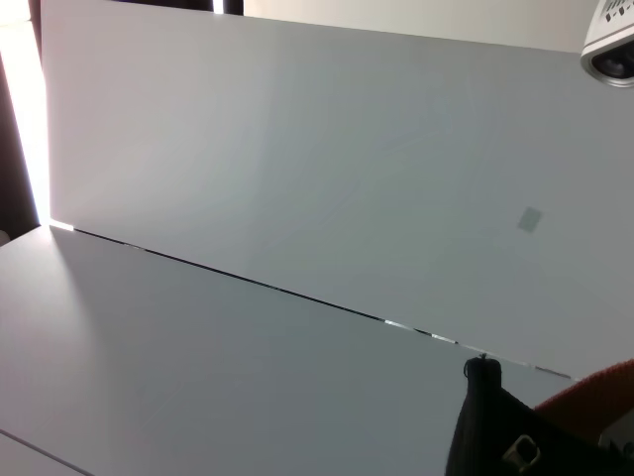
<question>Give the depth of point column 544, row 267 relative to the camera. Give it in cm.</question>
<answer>72.6</answer>
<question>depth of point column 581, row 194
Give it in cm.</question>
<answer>68.2</answer>
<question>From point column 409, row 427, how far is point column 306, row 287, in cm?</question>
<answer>27.1</answer>
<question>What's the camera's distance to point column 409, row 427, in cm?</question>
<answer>67.5</answer>
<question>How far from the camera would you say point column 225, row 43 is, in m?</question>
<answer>0.786</answer>
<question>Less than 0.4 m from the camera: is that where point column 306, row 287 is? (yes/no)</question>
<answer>No</answer>
